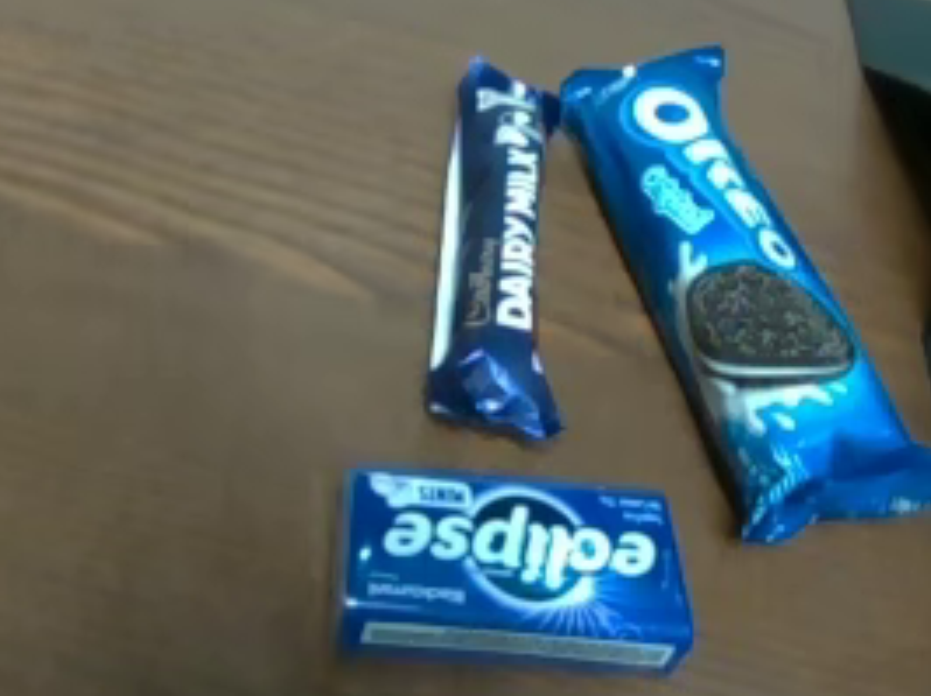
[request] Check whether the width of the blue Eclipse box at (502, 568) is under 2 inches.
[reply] Yes
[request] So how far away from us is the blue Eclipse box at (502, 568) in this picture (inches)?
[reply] It's roughly 9.7 inches from the lens.
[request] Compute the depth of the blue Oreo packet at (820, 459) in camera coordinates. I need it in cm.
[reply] Somewhere near 27.0 centimetres.
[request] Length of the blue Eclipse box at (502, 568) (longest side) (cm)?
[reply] around 7.5 centimetres
